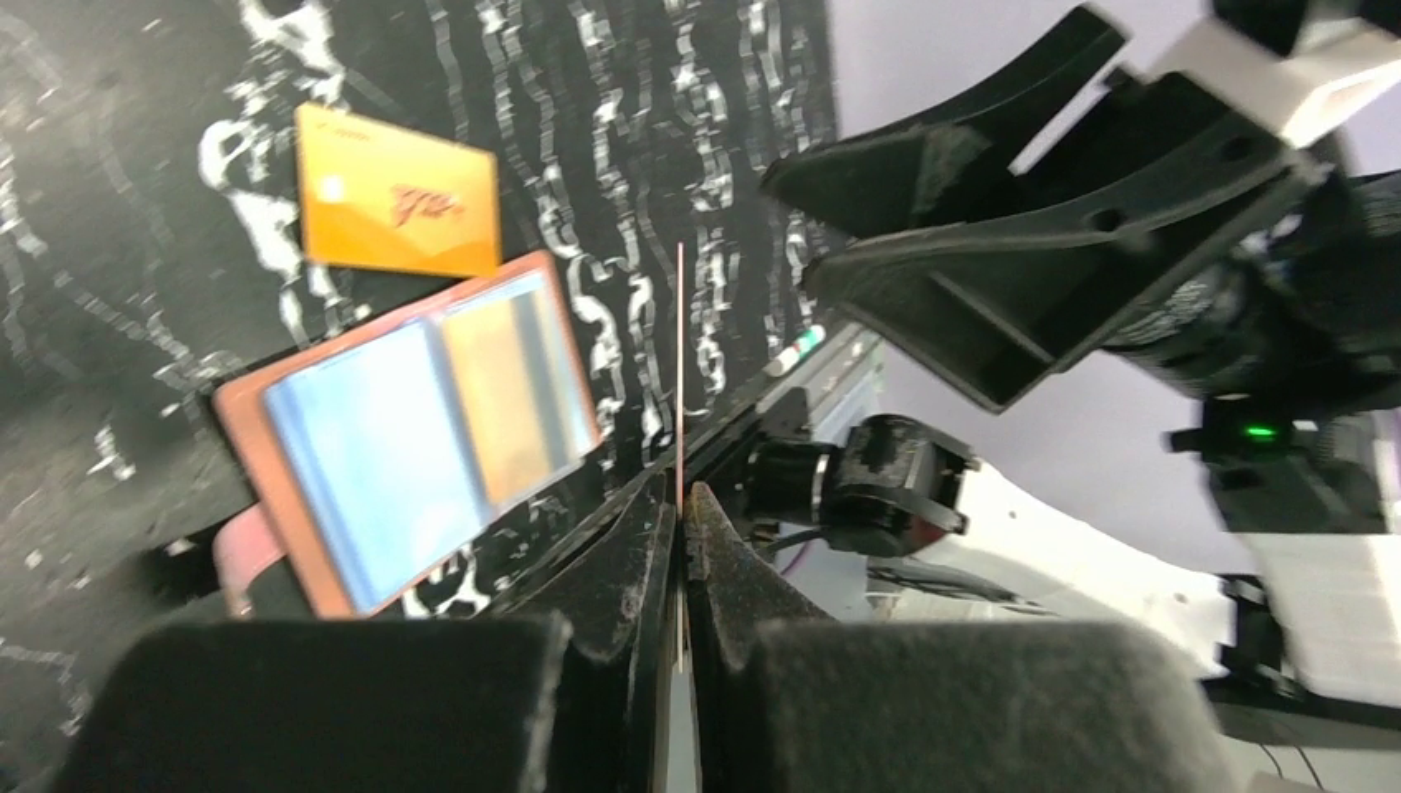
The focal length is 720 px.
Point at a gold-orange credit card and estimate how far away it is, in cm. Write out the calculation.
Position in the image: (400, 213)
Edge pixels: (390, 269), (403, 129)
Apparent size = sqrt((403 - 390)^2 + (269 - 129)^2) = 141 px
Physical size: about 5.5 cm
Distance = focal length * physical size / apparent size = 720 * 5.5 / 141 = 28.1 cm
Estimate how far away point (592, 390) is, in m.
0.384
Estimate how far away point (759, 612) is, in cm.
7.9
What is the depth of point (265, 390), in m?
0.232
